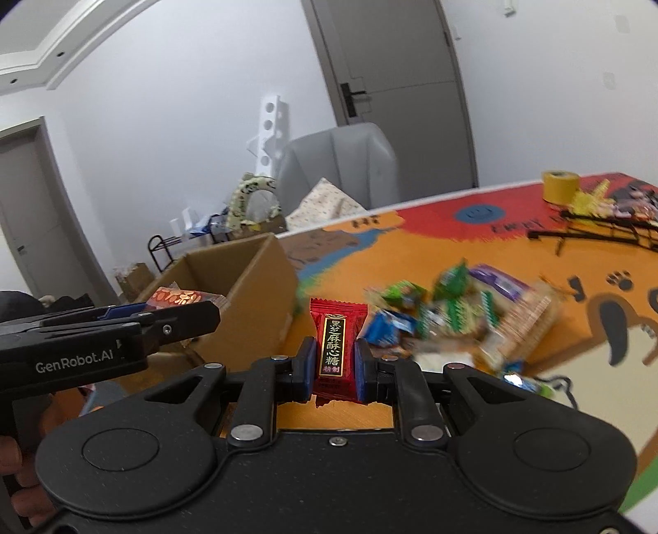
Find the depth of the spot at pixel column 236, row 319. I need it in inches. Tell me briefly. -> 9.7 in.
I'm trying to tell which is farther from the camera, the spot at pixel column 89, row 203 or the spot at pixel column 419, row 358. Tell me briefly. -> The spot at pixel column 89, row 203 is more distant.
At what distance from the camera does the spot at pixel column 424, row 22 appear (inches)? Tell me briefly. -> Depth: 56.4 in.
Could you estimate how far the spot at pixel column 373, row 219 is from the camera (inches)? Tell me briefly. -> The spot at pixel column 373, row 219 sits about 23.6 in away.
Need to know the nearer one: the spot at pixel column 390, row 237 or the spot at pixel column 179, row 108. Tell me briefly. -> That's the spot at pixel column 390, row 237.
Estimate the real-world distance between the spot at pixel column 236, row 319 and the spot at pixel column 89, row 203. I need it in inches. Tell me briefly. -> approx 113.3 in
